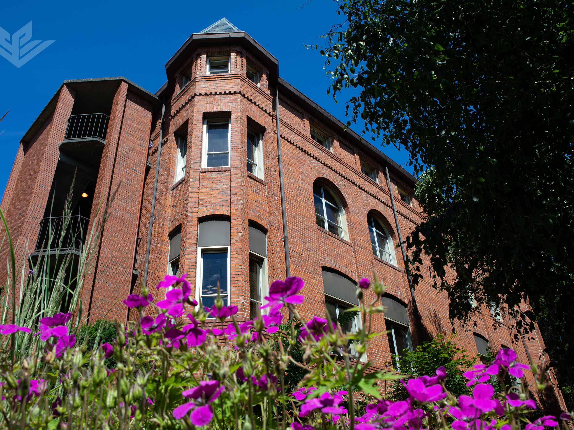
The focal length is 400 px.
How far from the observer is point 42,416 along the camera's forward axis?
1380 mm

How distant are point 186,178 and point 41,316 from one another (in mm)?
9640

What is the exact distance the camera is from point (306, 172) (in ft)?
44.6

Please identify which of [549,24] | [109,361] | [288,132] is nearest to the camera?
[549,24]

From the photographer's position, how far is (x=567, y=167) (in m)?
6.72

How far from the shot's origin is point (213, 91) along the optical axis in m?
12.8

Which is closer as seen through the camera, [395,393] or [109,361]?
[109,361]

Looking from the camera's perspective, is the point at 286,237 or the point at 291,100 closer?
the point at 286,237

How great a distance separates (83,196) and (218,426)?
15534mm

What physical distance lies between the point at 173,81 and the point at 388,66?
1089 cm

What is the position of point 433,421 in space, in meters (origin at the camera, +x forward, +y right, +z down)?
(1.89, 0.70, 0.99)

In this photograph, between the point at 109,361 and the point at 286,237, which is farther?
the point at 286,237

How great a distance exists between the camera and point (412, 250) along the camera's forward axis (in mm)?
15766

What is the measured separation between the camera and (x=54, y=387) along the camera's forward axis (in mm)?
1730

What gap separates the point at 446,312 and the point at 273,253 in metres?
9.07

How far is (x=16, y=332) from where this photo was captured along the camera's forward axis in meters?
1.68

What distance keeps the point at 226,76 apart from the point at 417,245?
953 centimetres

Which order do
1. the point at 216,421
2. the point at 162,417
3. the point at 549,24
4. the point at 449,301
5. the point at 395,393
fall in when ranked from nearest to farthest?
1. the point at 162,417
2. the point at 216,421
3. the point at 549,24
4. the point at 395,393
5. the point at 449,301

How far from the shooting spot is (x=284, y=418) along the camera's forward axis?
1296 millimetres

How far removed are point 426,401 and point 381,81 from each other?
5.47 metres

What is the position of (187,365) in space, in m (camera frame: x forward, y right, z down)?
(1.40, -0.34, 0.52)

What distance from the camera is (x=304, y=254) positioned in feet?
37.4

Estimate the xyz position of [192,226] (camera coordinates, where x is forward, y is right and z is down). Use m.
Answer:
(10.22, -2.36, 0.29)
